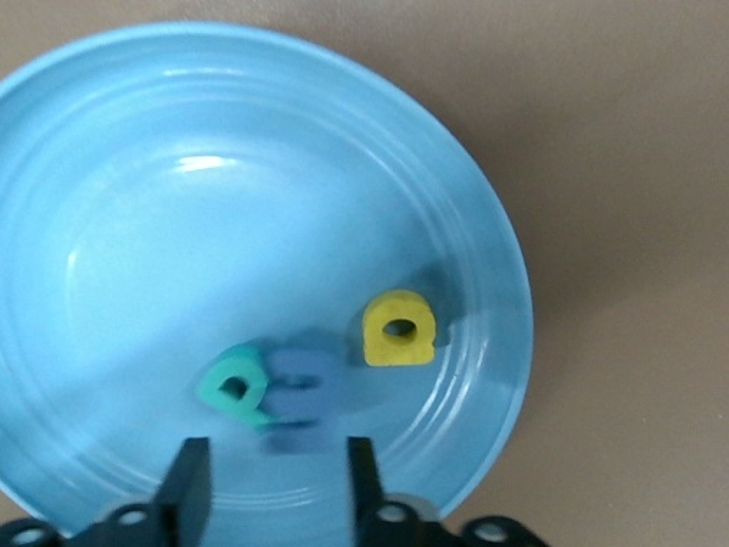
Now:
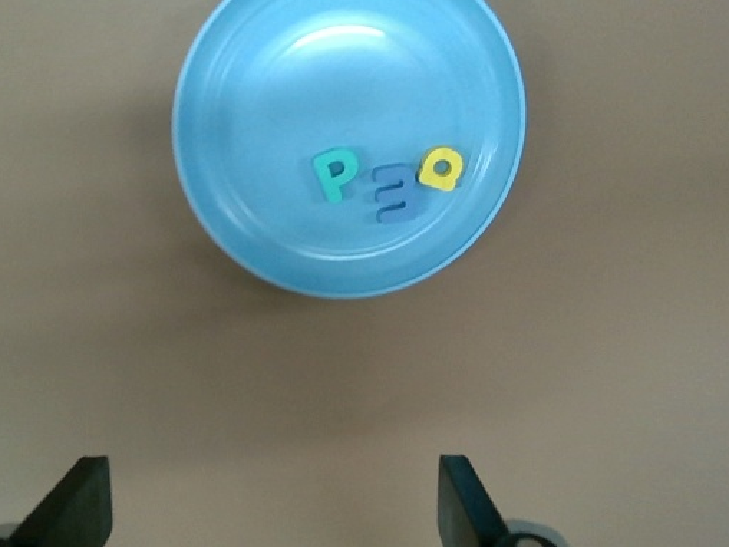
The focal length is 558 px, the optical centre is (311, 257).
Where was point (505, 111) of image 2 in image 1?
[472, 205]
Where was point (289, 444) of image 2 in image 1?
out of view
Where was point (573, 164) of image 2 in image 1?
[657, 229]
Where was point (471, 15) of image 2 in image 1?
[323, 76]
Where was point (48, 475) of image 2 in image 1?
out of view
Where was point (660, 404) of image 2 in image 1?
out of view
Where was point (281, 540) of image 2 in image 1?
out of view
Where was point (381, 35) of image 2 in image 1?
[206, 164]
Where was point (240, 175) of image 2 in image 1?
[107, 435]
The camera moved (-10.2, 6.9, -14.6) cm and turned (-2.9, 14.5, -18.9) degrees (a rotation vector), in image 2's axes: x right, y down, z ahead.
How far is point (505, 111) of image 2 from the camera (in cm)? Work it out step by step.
Same point in image 1: (472, 205)
Lens distortion: small
With the camera's turn undone = (472, 205) rotated by (2.9, -14.5, 18.9) degrees = (342, 210)
Disparity in x = 342 - 505 = -163 px
Pixels from centre = 342 - 311 = 31 px
Depth = (focal length * move right - pixels from centre * move ahead) / disparity = (558 * (-10.2) - 31 * (-14.6)) / (-163) = (-5691.6 - (-452.6)) / (-163) = -5239 / (-163) = 32.1 cm
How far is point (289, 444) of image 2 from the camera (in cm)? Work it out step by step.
Same point in image 1: out of view, so can't triangulate
Estimated depth ~ 42.1 cm
